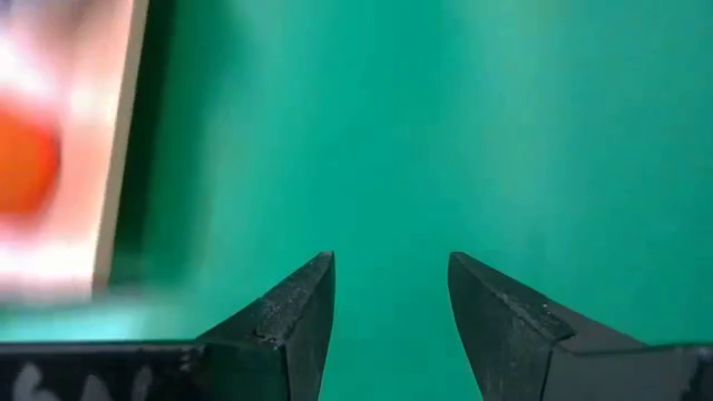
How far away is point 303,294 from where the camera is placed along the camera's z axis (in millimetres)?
76

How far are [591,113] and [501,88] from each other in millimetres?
53

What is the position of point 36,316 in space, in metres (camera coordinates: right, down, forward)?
(-0.285, 0.099, 0.315)

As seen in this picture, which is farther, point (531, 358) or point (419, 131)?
point (419, 131)

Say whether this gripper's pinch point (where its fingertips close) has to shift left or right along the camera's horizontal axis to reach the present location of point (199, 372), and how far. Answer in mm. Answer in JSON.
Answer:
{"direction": "left", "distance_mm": 26}

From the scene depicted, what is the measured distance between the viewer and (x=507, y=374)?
0.072m

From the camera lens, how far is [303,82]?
0.269 m

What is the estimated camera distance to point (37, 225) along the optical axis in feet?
0.880

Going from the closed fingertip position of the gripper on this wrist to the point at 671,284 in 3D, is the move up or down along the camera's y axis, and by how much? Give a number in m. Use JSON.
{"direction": "down", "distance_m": 0.023}

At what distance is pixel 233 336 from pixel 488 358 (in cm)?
5.5

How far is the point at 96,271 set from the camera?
0.251m

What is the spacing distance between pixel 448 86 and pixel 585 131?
86 millimetres

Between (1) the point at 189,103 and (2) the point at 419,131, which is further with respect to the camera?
(1) the point at 189,103

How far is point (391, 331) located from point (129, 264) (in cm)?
22.1

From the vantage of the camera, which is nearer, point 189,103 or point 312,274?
point 312,274

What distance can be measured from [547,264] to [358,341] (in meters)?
0.124

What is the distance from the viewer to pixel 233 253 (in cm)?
26.7

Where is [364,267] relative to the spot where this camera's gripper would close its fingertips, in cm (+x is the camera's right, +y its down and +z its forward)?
(-0.7, 2.2, 12.7)

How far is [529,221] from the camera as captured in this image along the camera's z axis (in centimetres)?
21.1

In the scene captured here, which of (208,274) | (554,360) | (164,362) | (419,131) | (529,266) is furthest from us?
(208,274)

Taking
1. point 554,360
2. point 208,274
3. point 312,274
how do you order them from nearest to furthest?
1. point 554,360
2. point 312,274
3. point 208,274

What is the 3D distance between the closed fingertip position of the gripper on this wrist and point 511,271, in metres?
0.130

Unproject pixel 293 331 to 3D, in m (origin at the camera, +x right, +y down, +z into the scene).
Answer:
(-0.012, 0.022, 0.063)

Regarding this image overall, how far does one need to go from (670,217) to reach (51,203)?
40.5 centimetres

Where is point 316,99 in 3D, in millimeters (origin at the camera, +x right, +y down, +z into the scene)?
(-31, -77, 264)

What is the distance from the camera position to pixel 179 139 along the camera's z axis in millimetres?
296

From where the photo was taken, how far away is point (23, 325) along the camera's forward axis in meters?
0.317
